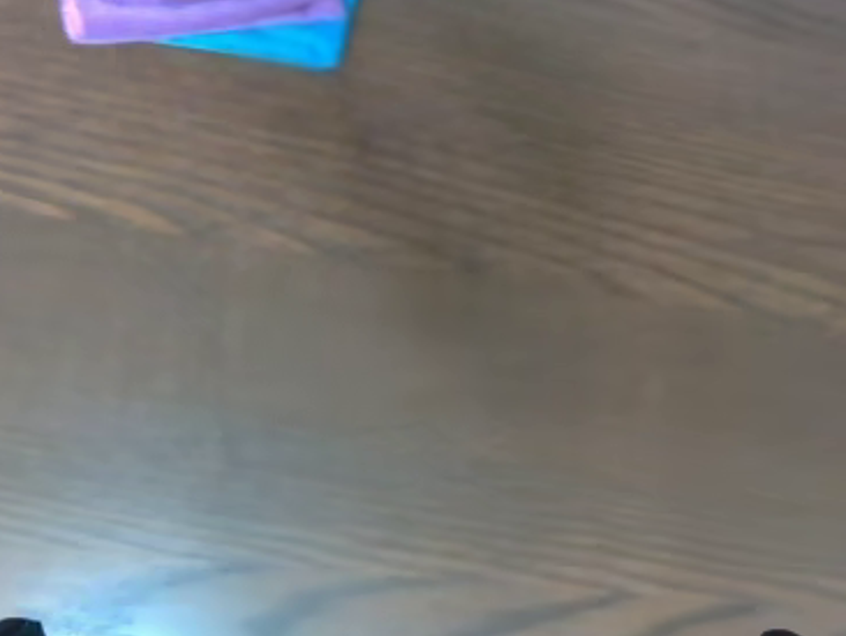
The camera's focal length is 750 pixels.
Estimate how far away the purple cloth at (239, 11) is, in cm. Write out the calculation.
True span ≈ 15.1 cm
Opposite edges: (63, 11), (345, 11)
Span in pixels = 345 − 63 = 282 px
Distance from the camera = focal length × true span / span in pixels = 750 × 15.1 / 282 = 40.2 cm
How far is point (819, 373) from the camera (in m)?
0.471
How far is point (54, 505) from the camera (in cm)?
40.6
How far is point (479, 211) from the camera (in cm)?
45.4
